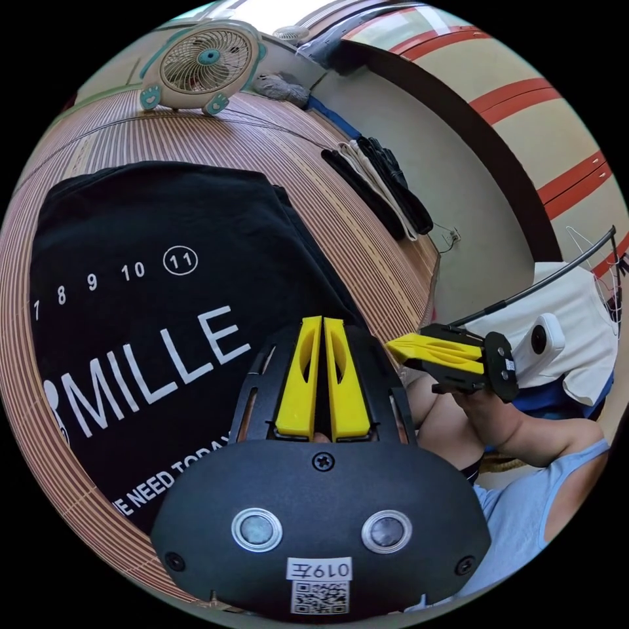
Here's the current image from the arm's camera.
What is the distance between the camera and pixel (361, 183) (inches)? -> around 20.5 inches
Find the depth of pixel (389, 221). Measure in inches. -> around 21.4 inches
Camera distance of pixel (479, 259) (inches)? -> around 45.4 inches
does pixel (375, 229) exceed 9 inches in distance from the camera
Write 1 for yes and 0 for no. -> 1
Depth of pixel (262, 266) from the viewer (inches)? -> around 7.7 inches
